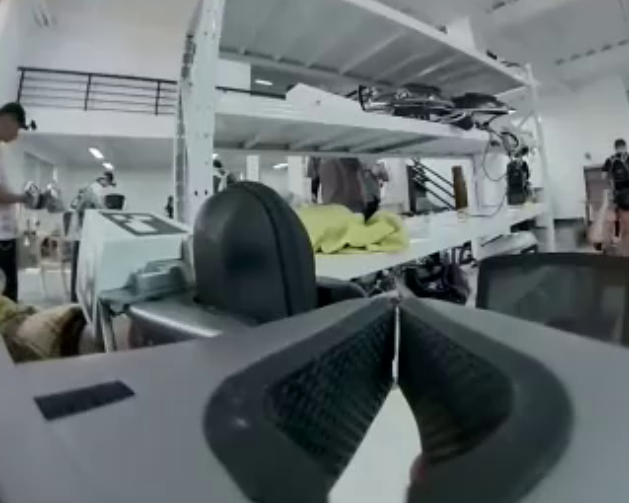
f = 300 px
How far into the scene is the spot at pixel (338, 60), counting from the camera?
~119.9 cm.
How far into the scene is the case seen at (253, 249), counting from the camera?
~13.6 cm.
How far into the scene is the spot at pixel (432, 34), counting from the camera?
~94.5 cm.
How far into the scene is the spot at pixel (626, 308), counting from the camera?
~52.4 cm.
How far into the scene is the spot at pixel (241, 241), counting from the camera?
~13.5 cm.
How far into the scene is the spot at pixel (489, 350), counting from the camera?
~7.4 cm.
